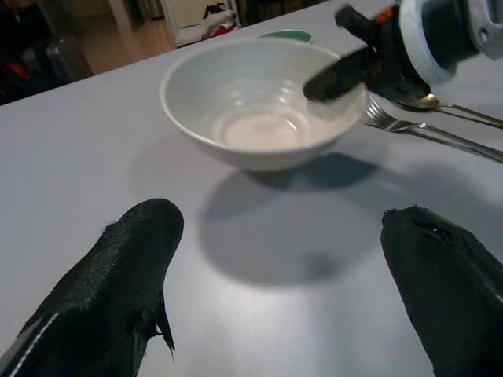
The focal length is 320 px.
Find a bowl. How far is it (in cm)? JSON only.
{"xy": [233, 96], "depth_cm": 30.8}
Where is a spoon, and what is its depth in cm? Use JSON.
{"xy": [428, 104], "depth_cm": 35.8}
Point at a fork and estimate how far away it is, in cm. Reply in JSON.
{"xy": [380, 119], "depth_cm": 35.0}
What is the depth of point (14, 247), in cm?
27.7
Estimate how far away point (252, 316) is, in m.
0.21
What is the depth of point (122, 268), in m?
0.07
